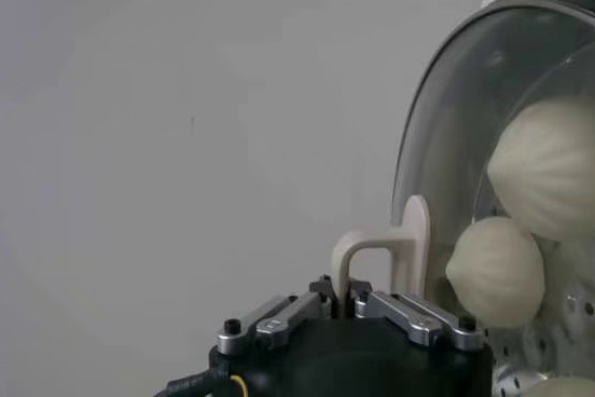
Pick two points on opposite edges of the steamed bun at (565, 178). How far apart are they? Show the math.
Real size ≈ 7.3 cm
Edges: (565, 97), (565, 240)
Size in pixels = 240 - 97 = 143 px
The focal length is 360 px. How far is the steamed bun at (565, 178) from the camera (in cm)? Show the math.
Depth = focal length * real size / size in pixels = 360 * 7.3 / 143 = 18.4 cm
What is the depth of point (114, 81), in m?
0.454
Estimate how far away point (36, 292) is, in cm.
48.1
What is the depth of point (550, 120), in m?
0.175
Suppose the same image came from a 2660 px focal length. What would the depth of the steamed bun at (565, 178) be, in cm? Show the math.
Depth = focal length * real size / size in pixels = 2660 * 7.3 / 143 = 135.8 cm
